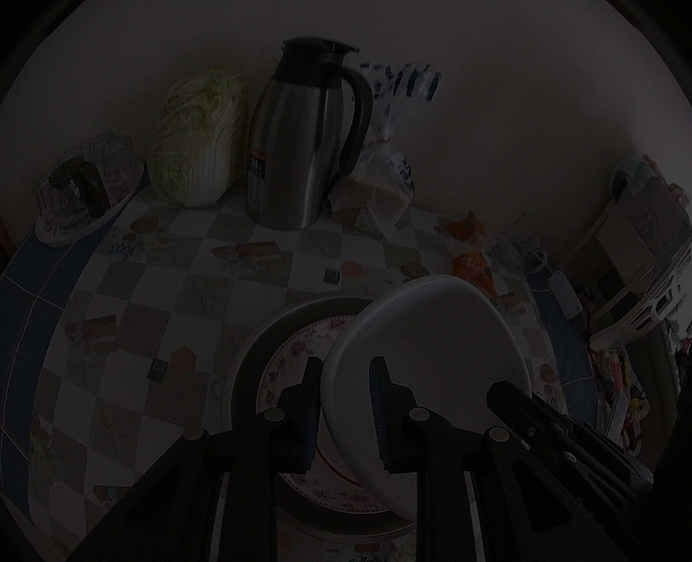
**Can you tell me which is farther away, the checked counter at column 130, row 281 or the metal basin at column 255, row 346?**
The checked counter

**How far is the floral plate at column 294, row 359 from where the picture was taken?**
About 23.2 cm

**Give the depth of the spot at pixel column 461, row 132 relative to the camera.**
About 39.0 cm

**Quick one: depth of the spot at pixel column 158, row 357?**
About 22.8 cm

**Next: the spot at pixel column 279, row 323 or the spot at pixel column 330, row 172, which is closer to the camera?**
The spot at pixel column 279, row 323

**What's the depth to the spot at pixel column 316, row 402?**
About 9.0 cm

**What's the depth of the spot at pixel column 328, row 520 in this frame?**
About 14.3 cm

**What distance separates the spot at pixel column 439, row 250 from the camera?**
About 45.4 cm

